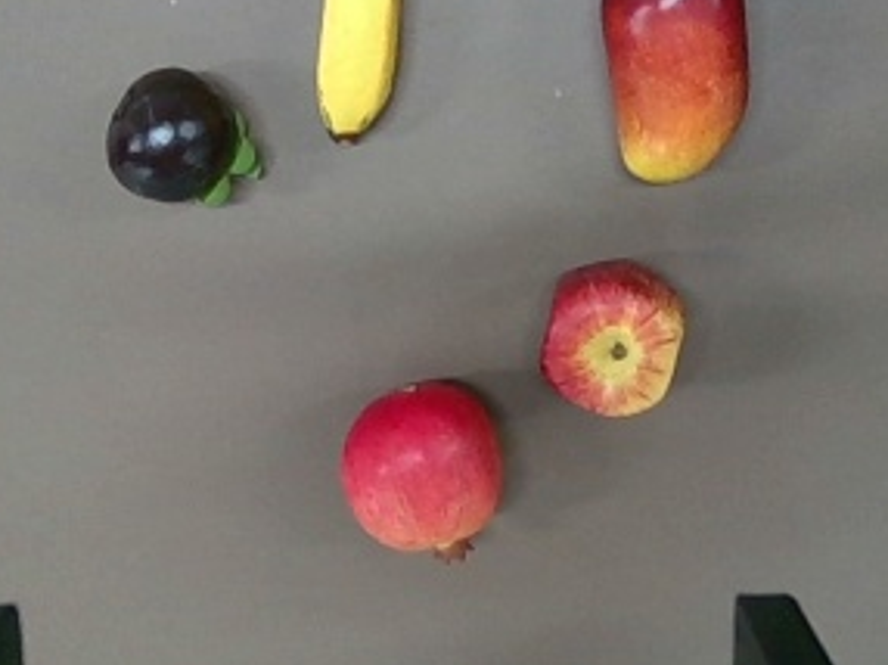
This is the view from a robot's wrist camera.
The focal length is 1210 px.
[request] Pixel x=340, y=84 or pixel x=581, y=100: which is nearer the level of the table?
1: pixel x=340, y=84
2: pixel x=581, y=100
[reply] 2: pixel x=581, y=100
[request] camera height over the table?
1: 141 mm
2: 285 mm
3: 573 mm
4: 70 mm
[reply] 3: 573 mm
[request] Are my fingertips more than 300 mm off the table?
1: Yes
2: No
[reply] 1: Yes
